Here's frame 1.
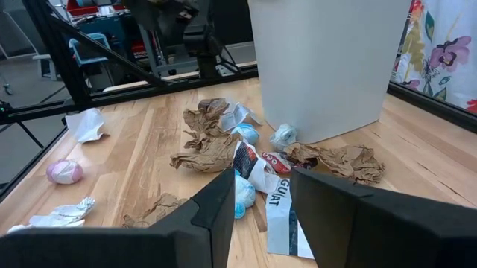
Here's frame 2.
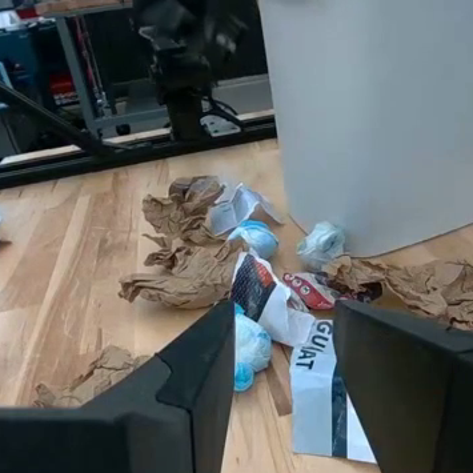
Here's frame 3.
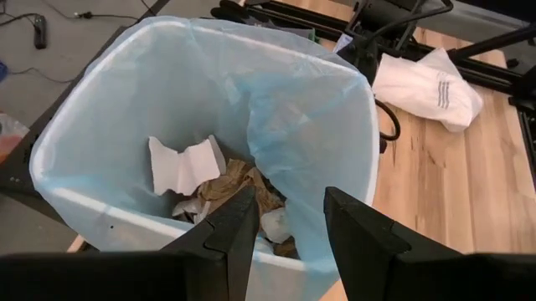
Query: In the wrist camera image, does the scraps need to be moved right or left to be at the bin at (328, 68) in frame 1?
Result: Right
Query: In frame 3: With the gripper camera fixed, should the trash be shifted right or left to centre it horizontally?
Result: Right
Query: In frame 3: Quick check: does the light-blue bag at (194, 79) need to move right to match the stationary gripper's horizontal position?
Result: Yes
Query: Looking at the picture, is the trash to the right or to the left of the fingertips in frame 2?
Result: Right
